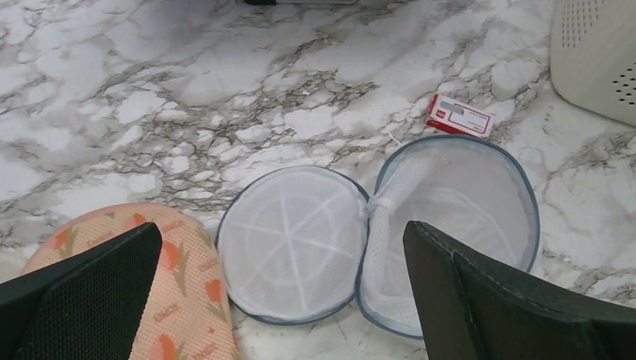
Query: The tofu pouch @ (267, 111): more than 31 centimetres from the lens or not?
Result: This photo doesn't show any tofu pouch.
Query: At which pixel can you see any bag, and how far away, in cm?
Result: (280, 232), 38.6 centimetres
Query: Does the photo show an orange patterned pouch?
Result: yes
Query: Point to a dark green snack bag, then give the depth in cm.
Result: The camera can't see the dark green snack bag from here.
